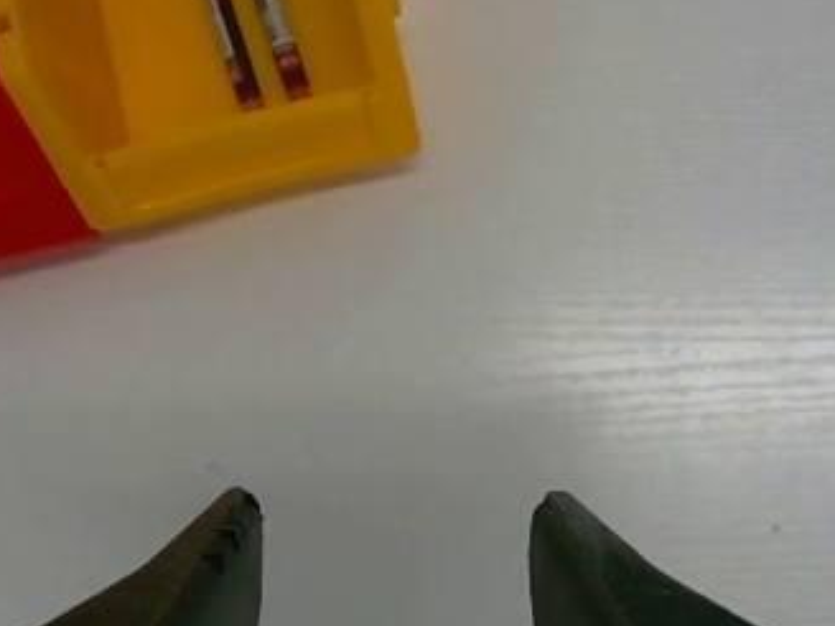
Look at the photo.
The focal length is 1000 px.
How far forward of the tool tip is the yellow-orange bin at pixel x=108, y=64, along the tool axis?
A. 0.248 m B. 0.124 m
A

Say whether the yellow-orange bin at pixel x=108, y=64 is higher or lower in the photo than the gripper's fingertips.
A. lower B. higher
B

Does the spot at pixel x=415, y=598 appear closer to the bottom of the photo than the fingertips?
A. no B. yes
B

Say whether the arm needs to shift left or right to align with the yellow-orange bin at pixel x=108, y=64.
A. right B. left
B

